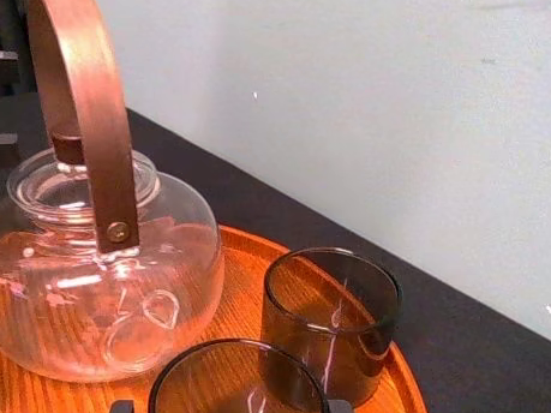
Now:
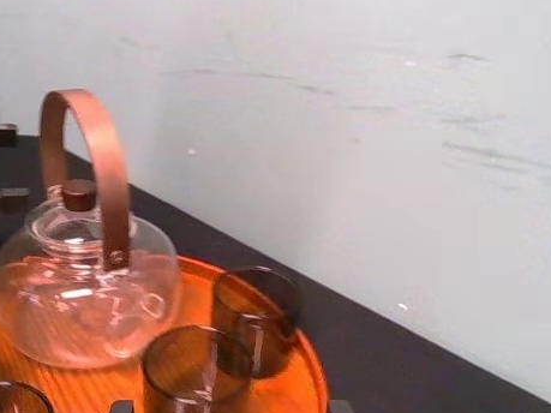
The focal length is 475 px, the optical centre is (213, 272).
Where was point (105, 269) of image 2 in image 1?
[102, 249]
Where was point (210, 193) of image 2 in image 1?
[274, 148]
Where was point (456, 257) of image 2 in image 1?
out of view
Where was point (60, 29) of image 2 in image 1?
out of view
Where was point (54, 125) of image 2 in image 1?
[47, 45]
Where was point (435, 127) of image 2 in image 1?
out of view
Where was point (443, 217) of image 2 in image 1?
out of view
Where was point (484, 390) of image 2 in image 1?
out of view
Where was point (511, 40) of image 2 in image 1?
out of view
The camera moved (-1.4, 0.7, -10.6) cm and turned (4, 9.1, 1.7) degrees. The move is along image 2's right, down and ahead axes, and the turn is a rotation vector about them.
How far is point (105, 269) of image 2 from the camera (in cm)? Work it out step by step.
In image 1: (102, 249)
Lens distortion: small
With the camera's turn undone = (102, 249) rotated by (-4, -9.1, -1.7) degrees = (19, 287)
Disparity in x = 19 - 105 = -86 px
Pixels from centre = 19 - 213 = -194 px
Depth = (focal length · move right - pixels from centre · move ahead) / disparity = (475 · (-1.4) - (-194) · (-10.6)) / (-86) = (-665 - 2056.4) / (-86) = -2721.4 / (-86) = 31.6 cm
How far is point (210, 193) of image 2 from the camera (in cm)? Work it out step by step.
In image 1: (274, 148)
Lens distortion: small
With the camera's turn undone = (274, 148) rotated by (-4, -9.1, -1.7) degrees = (195, 183)
Disparity in x = 195 - 210 = -15 px
Pixels from centre = 195 - 213 = -18 px
Depth = (focal length · move right - pixels from centre · move ahead) / disparity = (475 · (-1.4) - (-18) · (-10.6)) / (-15) = (-665 - 190.8) / (-15) = -855.8 / (-15) = 57.1 cm
